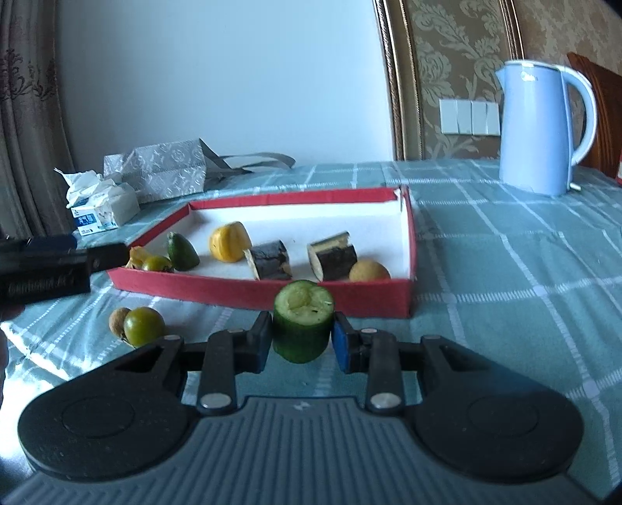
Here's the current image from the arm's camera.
Q1. Where along the depth axis is the point at <62, 232>, counting from the camera, in meters? Just the number.
A1. 0.845

Q2. Check whether the point at <525, 136> lies at a greater depth than the point at <457, 299>. Yes or no?
A2. yes

Q3. Is it more than 0.51 m from the camera to the point at <424, 269>? Yes or no?
A3. no

Q4. distance from camera to the point at <406, 336>, in meters? Just the number.
A4. 0.179

